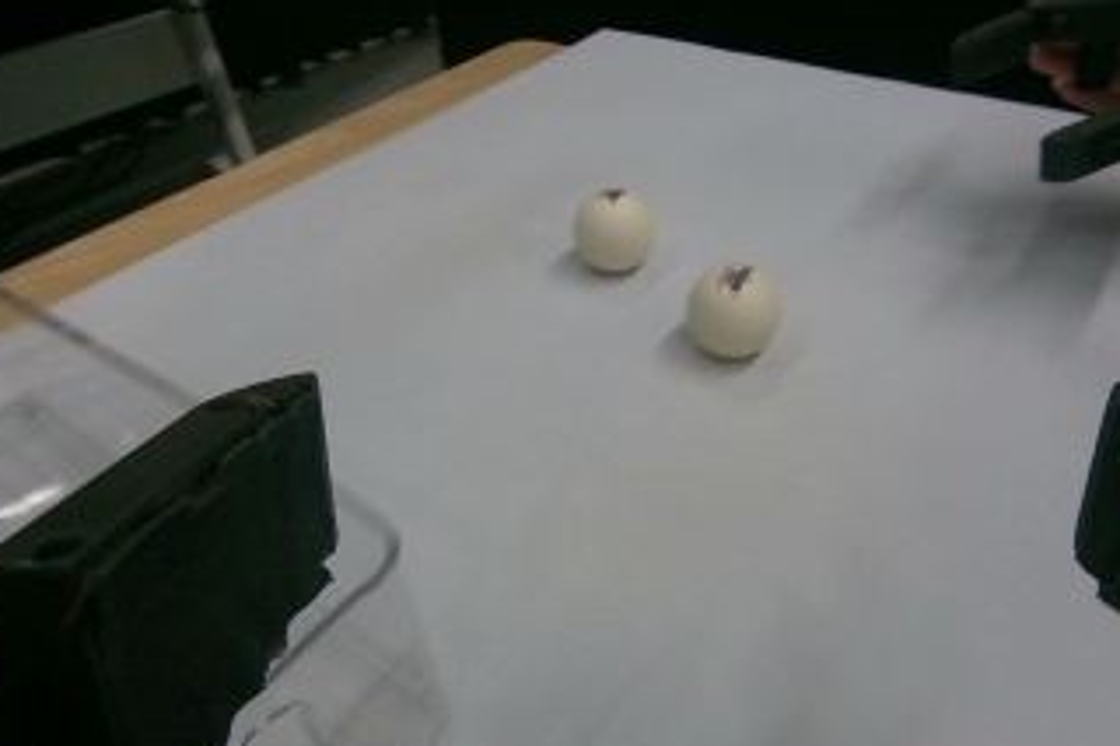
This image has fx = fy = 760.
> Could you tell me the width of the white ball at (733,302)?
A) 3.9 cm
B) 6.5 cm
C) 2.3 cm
A) 3.9 cm
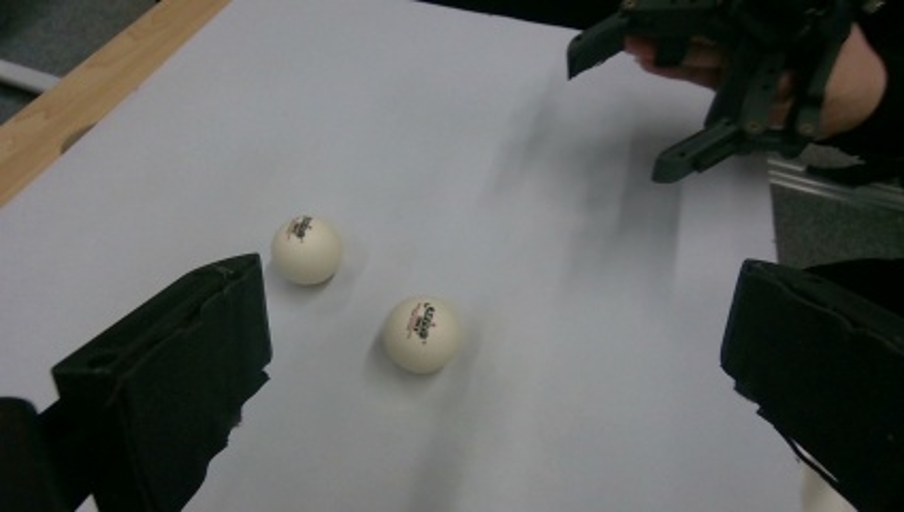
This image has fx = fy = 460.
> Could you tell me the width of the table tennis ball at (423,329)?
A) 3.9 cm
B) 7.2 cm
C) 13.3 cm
A) 3.9 cm
